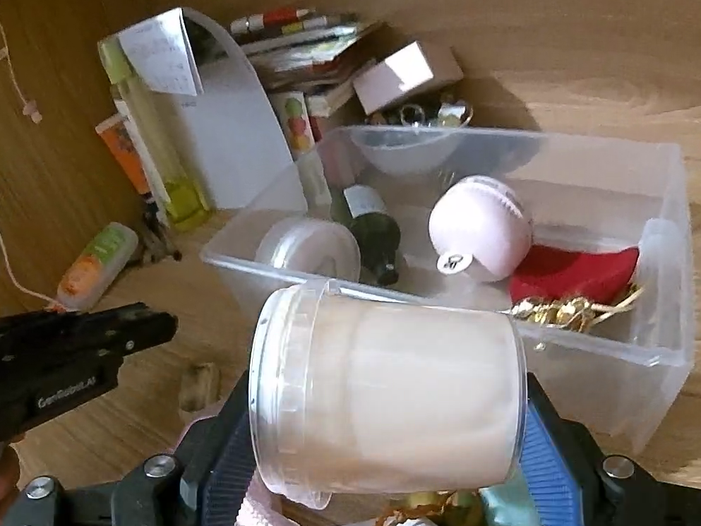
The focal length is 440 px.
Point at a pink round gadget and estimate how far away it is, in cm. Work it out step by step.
Position in the image: (481, 231)
Endpoints: (430, 217), (532, 239)
Size in the image = √((532 - 430)² + (239 - 217)²) = 104 px
Physical size ≈ 6.2 cm
Distance from the camera = focal length · physical size / size in the image = 440 · 6.2 / 104 = 26.2 cm
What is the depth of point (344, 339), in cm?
10.4
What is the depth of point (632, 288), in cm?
22.4
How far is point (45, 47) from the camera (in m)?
0.303
